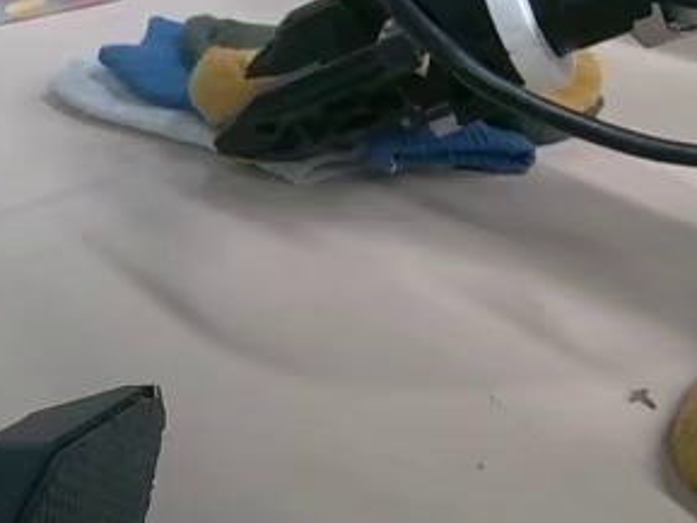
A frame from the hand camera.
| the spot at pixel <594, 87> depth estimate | 0.362 metres |
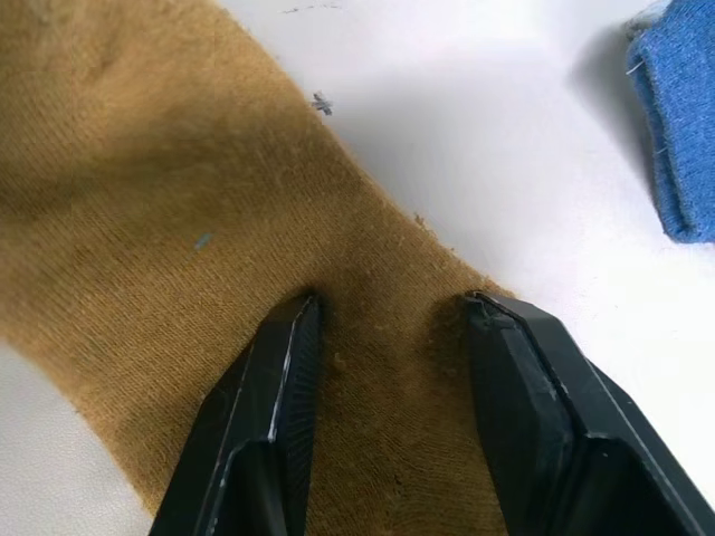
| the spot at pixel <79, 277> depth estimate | 0.082 metres |
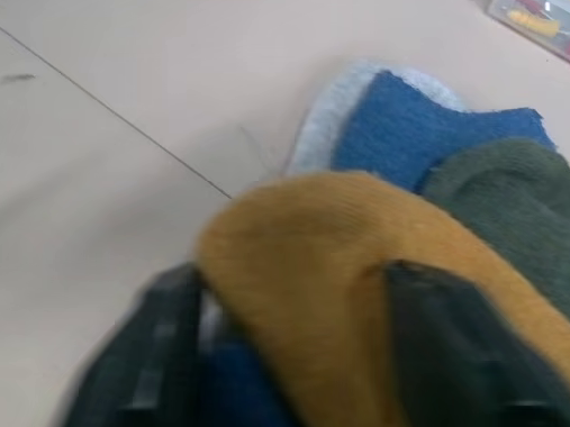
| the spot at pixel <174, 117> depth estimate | 0.180 metres |
